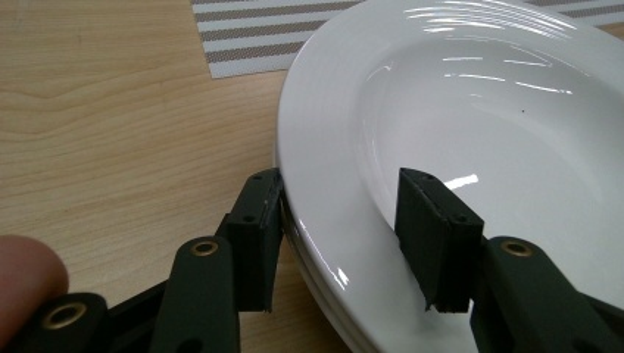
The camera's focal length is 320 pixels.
At what distance from the camera does the surface at [46, 78] appear (inches)?
7.0 in

Which is farther away in this picture, the surface at [561, 55] or the surface at [298, 62]?
the surface at [561, 55]

Who's farther from the camera here, the surface at [401, 264] or the surface at [564, 228]?
the surface at [564, 228]

If you stretched a string from the surface at [298, 62] straight to the surface at [561, 55], how long would it be (inches)?
5.8 in

depth check: the surface at [13, 152] vs the surface at [333, 339], which is farther
the surface at [13, 152]

Next, the distance between the surface at [46, 78] and the surface at [333, 339]. [inches]
8.0 in

